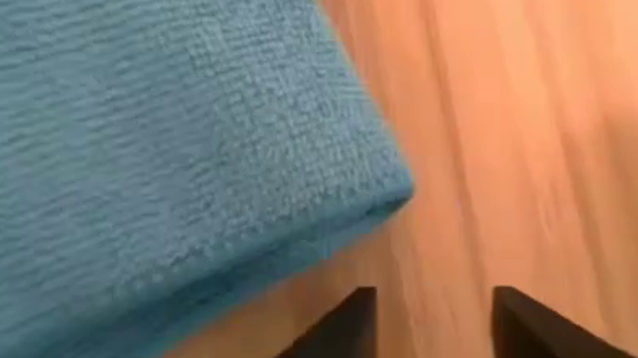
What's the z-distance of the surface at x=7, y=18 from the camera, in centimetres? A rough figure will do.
Roughly 10 cm.

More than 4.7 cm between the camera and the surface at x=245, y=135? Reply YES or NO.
YES

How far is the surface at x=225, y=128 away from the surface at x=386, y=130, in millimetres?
It comes to 33 mm.

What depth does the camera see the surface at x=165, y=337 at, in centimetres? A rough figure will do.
Depth: 10 cm.

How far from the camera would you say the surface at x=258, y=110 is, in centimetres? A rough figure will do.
Approximately 10 cm.

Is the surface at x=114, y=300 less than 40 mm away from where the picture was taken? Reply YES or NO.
NO

